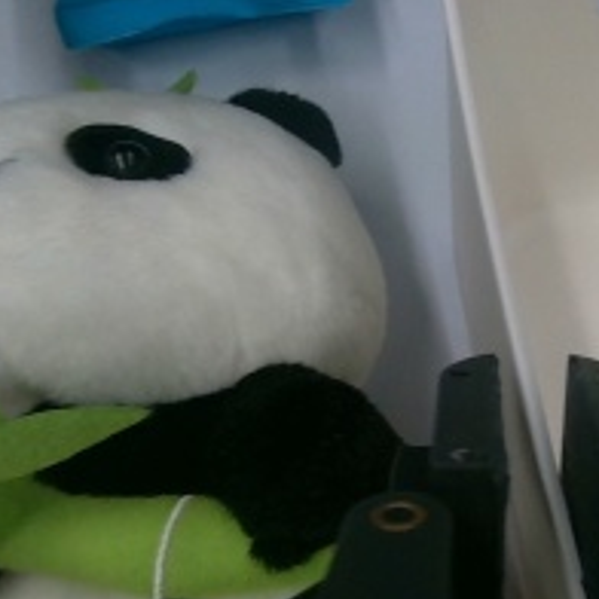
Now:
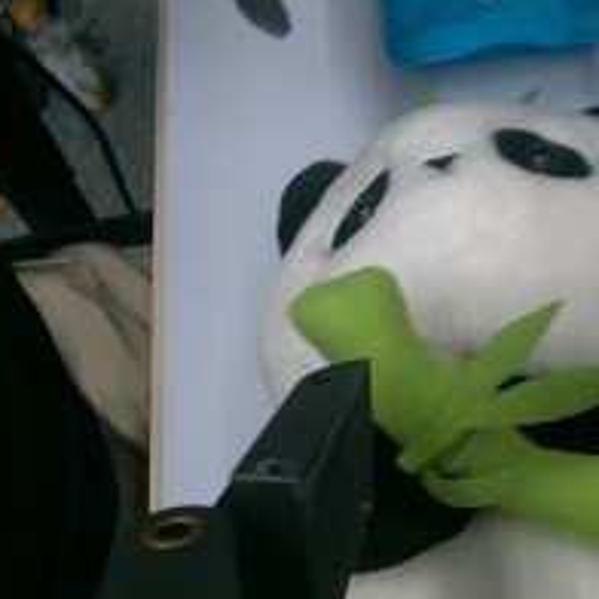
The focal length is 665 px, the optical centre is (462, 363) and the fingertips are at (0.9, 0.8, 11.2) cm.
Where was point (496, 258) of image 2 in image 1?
[21, 282]
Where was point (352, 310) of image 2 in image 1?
out of view
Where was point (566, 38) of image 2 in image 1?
[261, 8]
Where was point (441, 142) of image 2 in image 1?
out of view
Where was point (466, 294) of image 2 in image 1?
out of view
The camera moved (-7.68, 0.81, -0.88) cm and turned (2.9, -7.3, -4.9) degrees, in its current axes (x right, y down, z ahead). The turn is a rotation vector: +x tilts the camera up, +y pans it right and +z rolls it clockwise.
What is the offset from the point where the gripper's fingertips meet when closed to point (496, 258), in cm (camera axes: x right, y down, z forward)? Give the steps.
Match in image 1: (21, 282)
Lens distortion: small
With the camera's turn undone = (21, 282) rotated by (-2.9, 7.3, 4.9) degrees = (142, 289)
Shift in x = 142 − 496 = -354 px
Pixels from centre = 142 − 462 = -320 px
Depth = (focal length × move right − pixels from centre × move ahead) / shift = (665 × (-7.68) − (-320) × (-0.88)) / (-354) = (-5107.2 − 281.6) / (-354) = -5388.8 / (-354) = 15.2 cm
Right of the camera = (x − centre x) × depth / focal length = (496 − 462) × 15.2 / 665 = 0.8 cm
Down from the camera = (y − centre y) × depth / focal length = (258 − 363) × 15.2 / 665 = -2.4 cm
From the fingertips = (right, down, depth) − fingertips = (0.8, -2.4, 15.2) − (0.9, 0.8, 11.2) = (-0.1, -3.2, 4.0) cm
Between the fingers? no
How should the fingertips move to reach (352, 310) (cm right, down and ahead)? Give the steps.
Match in image 1: out of view, so can't triangulate
Depth by eye ≈ 11.7 cm
Right of the camera = (x − centre x) × depth / focal length = (352 − 462) × 11.7 / 665 = -1.9 cm
Down from the camera = (y − centre y) × depth / focal length = (310 − 363) × 11.7 / 665 = -0.9 cm
From the fingertips = (right, down, depth) − fingertips = (-1.9, -0.9, 11.7) − (0.9, 0.8, 11.2) = (-2.8, -1.7, 0.5) cm
Between the fingers? maybe
